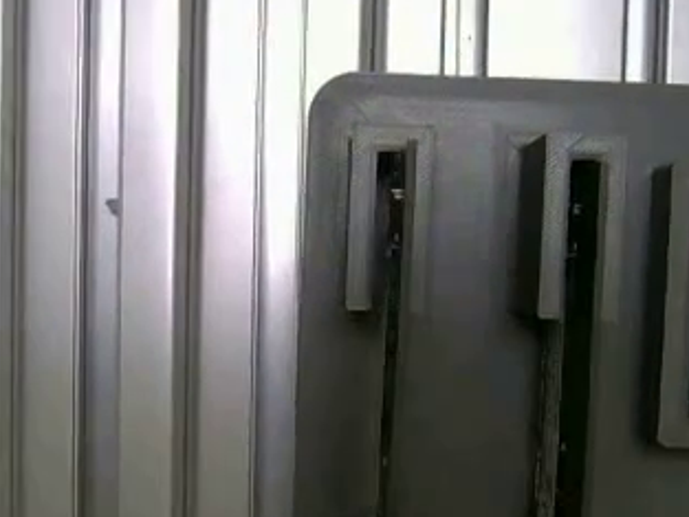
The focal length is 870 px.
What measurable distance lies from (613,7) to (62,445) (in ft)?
0.516

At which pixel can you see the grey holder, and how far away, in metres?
[465, 430], 0.184 metres

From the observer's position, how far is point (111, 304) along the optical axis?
19.5 cm

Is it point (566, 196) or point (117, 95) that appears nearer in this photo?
point (566, 196)

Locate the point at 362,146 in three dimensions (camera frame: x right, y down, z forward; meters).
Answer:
(0.003, -0.021, 0.162)

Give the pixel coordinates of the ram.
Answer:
(390,350)

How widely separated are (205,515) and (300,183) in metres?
0.078

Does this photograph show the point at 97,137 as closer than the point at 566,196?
No

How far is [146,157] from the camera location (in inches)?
7.67

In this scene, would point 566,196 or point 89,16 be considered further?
point 89,16

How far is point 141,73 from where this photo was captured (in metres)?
0.195

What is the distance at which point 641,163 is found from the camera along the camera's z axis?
18.5 centimetres

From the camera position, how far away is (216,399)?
0.194 meters

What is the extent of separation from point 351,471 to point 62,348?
0.232 feet

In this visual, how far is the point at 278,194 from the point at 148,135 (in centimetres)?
3.2

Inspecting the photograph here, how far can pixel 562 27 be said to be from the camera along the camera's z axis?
7.66 inches

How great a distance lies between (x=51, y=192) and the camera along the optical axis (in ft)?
0.638

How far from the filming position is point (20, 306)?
194mm

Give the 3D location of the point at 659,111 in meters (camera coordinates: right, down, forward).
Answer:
(0.066, -0.031, 0.186)
